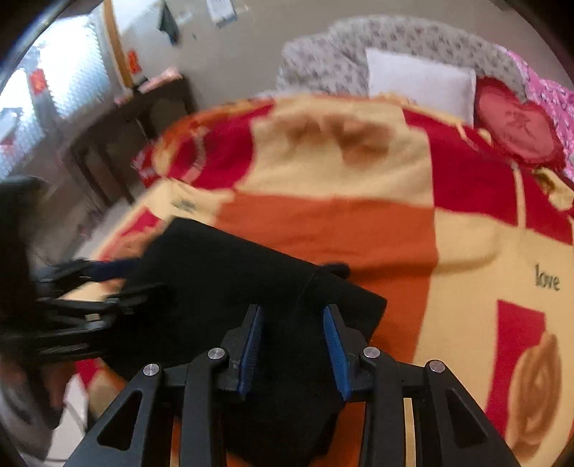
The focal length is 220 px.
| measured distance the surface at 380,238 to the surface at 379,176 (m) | 0.084 |
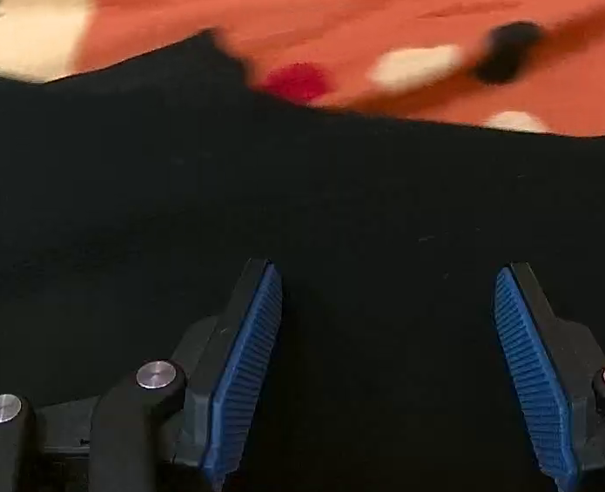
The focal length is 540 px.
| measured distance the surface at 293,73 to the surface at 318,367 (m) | 0.104 |
